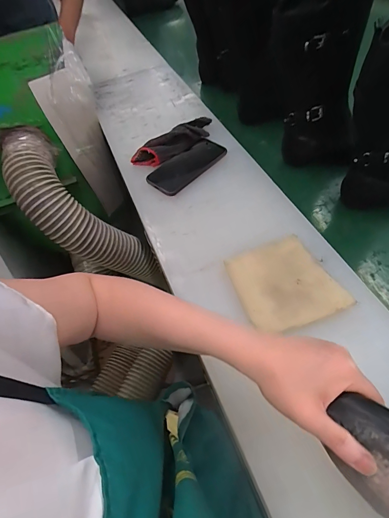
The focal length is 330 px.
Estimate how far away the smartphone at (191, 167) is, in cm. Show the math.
Opposite edges: (157, 189), (216, 143)
True size across the view ~ 14.5 cm
Apparent size = sqrt((216 - 157)**2 + (189 - 143)**2) = 75 px
Distance from the camera = focal length * true size / apparent size = 330 * 14.5 / 75 = 63.8 cm
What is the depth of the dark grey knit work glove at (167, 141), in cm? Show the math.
Opposite edges: (131, 163), (212, 120)
True size across the view ~ 18.6 cm
Apparent size = sqrt((212 - 131)**2 + (163 - 120)**2) = 92 px
Distance from the camera = focal length * true size / apparent size = 330 * 18.6 / 92 = 66.7 cm
